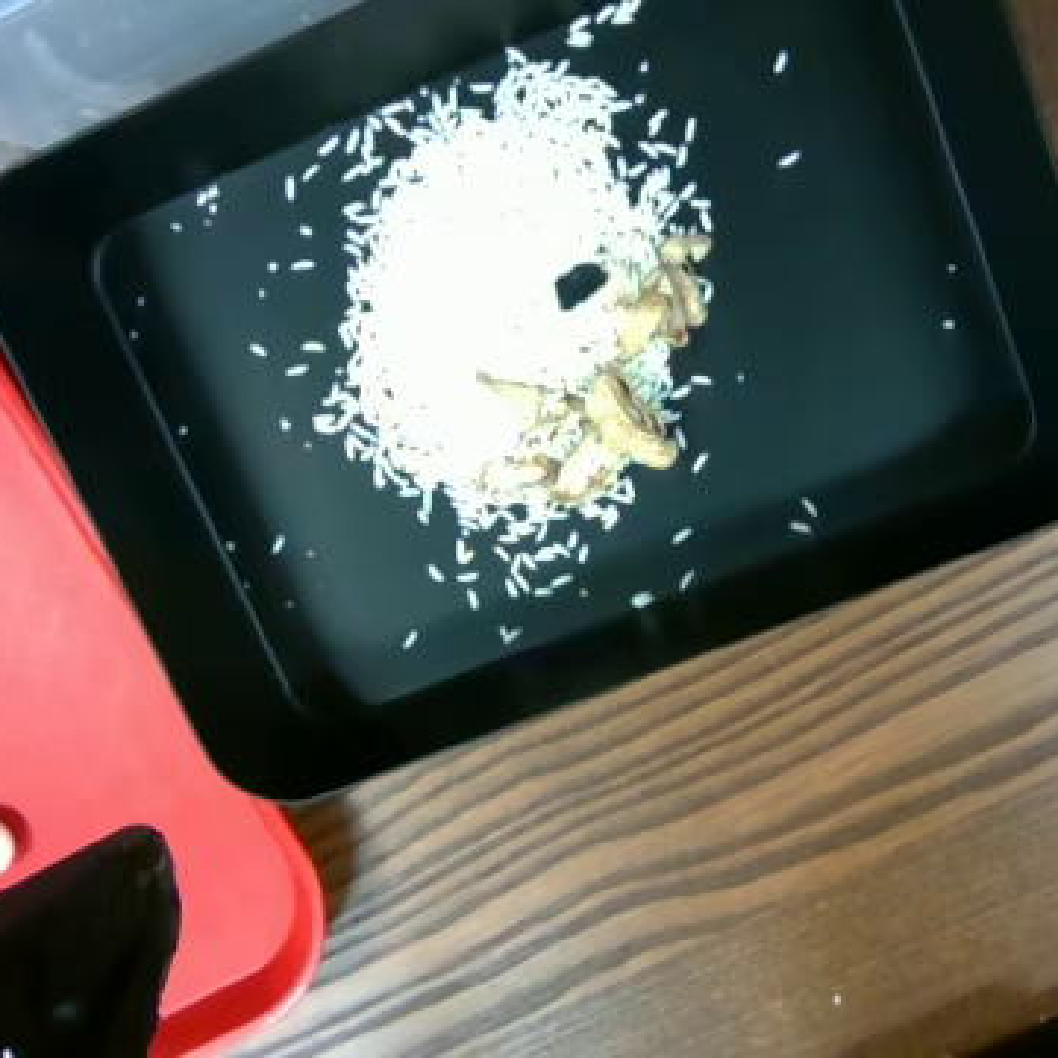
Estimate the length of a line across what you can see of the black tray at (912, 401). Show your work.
True size ≈ 27.1 cm
Edges: (84, 496), (1041, 137)
Size in pixels = √((1041 − 84)² + (496 − 137)²) = 1022 px
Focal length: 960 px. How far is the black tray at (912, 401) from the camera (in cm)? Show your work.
Distance = focal length × true size / size in pixels = 960 × 27.1 / 1022 = 25.5 cm
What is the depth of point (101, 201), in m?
0.27
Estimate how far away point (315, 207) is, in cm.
27.8
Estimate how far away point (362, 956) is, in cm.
32.2
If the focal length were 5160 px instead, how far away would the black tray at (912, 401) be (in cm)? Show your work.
Distance = focal length × true size / size in pixels = 5160 × 27.1 / 1022 = 136.8 cm
